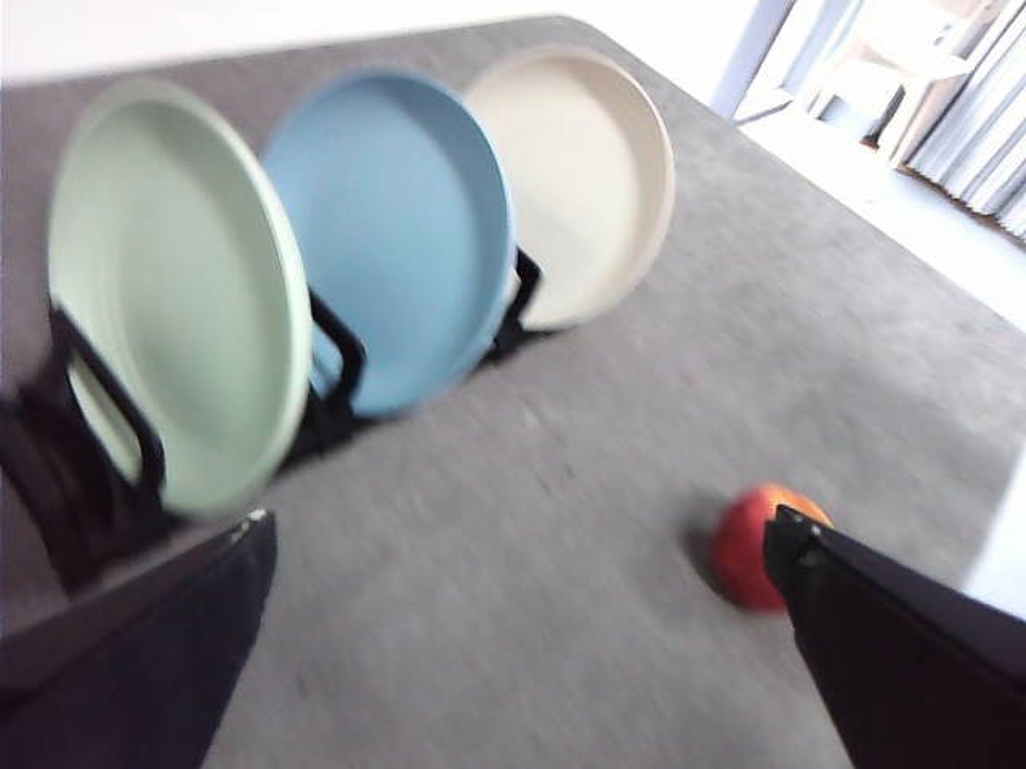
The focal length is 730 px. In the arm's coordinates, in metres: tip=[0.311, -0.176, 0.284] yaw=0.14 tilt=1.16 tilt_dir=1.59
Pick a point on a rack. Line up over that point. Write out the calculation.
Rack: pixel (80, 465)
Spot straight below the gripper: below the image
Offset right in the image ≈ -0.178 m
Offset up in the image ≈ 0.171 m
Image right, in the arm's axes = (cos(yaw), sin(yaw)) = (cos(0.14), sin(0.14)) = (0.990, 0.140)
Image up, in the arm's axes = (-sin(yaw), cos(yaw)) = (-0.140, 0.990)
Move = offset right × image right + offset up × image up = -0.178 × (0.990, 0.140) + 0.171 × (-0.140, 0.990) = (-0.200, 0.144) m
Goal = tip + move = (0.311, -0.176) + (-0.200, 0.144) = (0.111, -0.032) m
Distance to move = √((-0.200)² + 0.144²) = 0.246 m
Lined up before the move (within 0.02 m)? 0.246 ≥ 0.02, so no
